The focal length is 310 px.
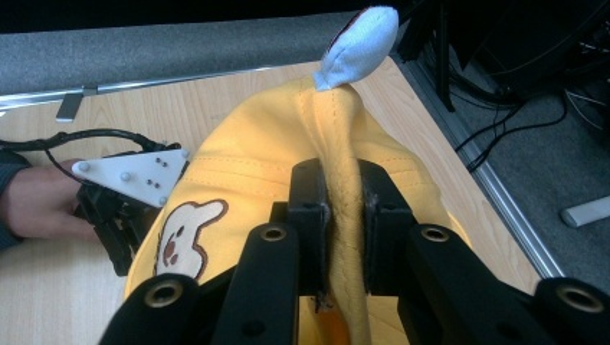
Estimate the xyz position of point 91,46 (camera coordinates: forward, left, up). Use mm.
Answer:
(1237, 849, 501)

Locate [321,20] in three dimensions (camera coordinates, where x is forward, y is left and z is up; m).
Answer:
(1.473, -0.081, 0.716)

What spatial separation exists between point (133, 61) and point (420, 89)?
1238 millimetres

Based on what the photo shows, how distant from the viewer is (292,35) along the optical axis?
1.403 metres

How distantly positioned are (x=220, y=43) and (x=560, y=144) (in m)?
1.561

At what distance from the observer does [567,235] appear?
3.807ft

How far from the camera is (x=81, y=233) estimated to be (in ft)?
0.982

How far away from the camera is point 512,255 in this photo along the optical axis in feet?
1.334

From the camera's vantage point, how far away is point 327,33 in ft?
4.715

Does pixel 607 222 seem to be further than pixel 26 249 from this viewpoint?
Yes

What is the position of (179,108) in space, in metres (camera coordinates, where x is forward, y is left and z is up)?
(0.448, 0.180, 0.091)

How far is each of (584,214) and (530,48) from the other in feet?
2.156

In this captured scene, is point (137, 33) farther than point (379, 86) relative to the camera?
Yes

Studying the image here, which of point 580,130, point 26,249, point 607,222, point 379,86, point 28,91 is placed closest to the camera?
point 26,249

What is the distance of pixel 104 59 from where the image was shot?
1.221m

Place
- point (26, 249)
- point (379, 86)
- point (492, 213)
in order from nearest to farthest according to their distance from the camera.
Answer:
point (26, 249), point (492, 213), point (379, 86)

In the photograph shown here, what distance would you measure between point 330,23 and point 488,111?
0.842 m

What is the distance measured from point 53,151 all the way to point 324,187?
0.440 m

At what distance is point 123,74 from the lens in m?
1.208

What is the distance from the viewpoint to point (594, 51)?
1.337 m

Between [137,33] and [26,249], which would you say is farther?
[137,33]

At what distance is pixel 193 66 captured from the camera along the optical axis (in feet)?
4.118

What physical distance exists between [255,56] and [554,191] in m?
1.344
